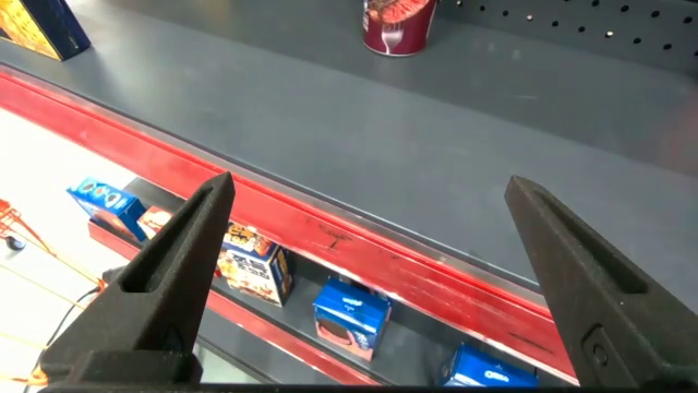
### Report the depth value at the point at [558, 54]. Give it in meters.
Approx. 0.396 m.

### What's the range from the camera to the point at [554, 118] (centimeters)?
Approx. 33.0 cm.

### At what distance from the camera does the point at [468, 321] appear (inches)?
Approx. 9.6 in.

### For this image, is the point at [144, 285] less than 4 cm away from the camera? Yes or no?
No.

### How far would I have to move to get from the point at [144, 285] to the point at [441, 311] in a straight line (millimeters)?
Approx. 210 mm.

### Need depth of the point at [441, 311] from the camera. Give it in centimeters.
Approx. 24.8 cm.

